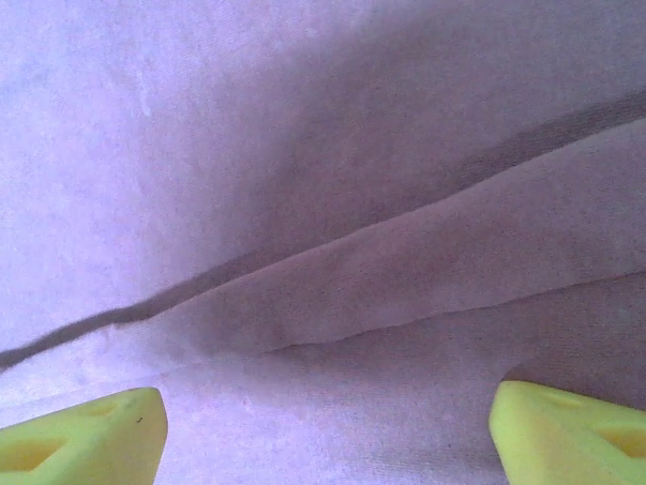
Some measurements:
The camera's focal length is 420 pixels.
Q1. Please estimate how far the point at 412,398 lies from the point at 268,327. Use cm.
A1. 4.0 cm.

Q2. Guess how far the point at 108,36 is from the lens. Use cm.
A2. 11.9 cm.

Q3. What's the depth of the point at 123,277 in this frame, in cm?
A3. 12.6 cm.

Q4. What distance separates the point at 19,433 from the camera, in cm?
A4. 7.1 cm.

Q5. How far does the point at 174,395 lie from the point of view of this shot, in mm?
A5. 123 mm.

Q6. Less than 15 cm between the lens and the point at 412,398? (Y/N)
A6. Y.

